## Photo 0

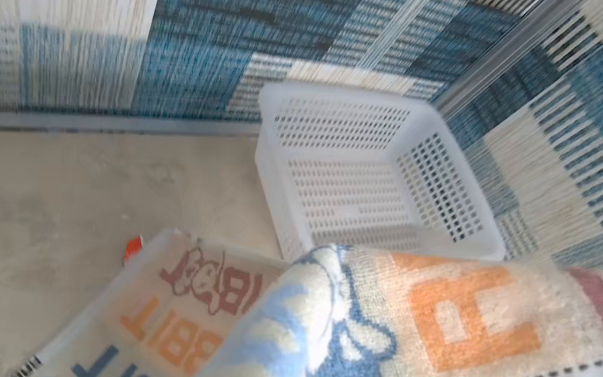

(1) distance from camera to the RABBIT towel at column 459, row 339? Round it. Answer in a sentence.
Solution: Seen from the camera, the RABBIT towel at column 459, row 339 lies at a depth of 17 centimetres.
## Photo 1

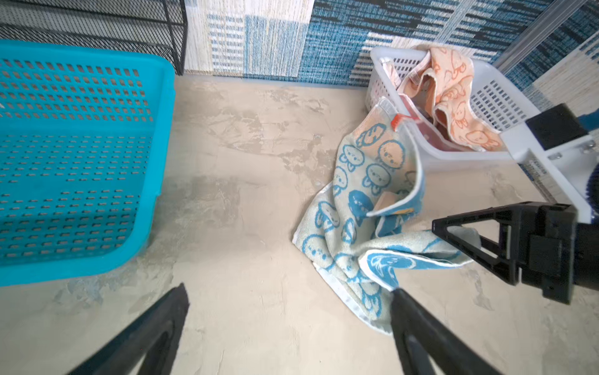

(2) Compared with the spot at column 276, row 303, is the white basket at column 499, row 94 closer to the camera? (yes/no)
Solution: No
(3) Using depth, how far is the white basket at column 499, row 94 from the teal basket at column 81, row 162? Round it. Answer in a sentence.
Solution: The straight-line distance between the white basket at column 499, row 94 and the teal basket at column 81, row 162 is 84 centimetres.
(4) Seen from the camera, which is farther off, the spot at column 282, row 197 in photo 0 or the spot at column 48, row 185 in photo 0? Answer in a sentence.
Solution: Of the spot at column 282, row 197 in photo 0 and the spot at column 48, row 185 in photo 0, the one sitting further away is the spot at column 282, row 197 in photo 0.
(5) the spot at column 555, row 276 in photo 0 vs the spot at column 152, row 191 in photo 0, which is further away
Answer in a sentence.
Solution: For the spot at column 555, row 276 in photo 0 versus the spot at column 152, row 191 in photo 0, the deeper object is the spot at column 152, row 191 in photo 0.
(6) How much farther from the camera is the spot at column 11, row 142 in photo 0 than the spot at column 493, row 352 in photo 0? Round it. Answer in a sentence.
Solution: From the viewpoint, the spot at column 11, row 142 in photo 0 is farther than the spot at column 493, row 352 in photo 0 by approximately 28 centimetres.
